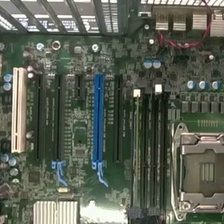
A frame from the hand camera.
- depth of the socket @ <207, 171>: 11.5 in
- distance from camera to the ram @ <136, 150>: 11.6 in
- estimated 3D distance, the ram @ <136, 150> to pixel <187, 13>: 5.8 in
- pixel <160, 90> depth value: 11.0 in
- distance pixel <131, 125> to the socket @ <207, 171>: 3.7 in
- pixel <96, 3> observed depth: 8.4 in
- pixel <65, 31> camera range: 11.6 in
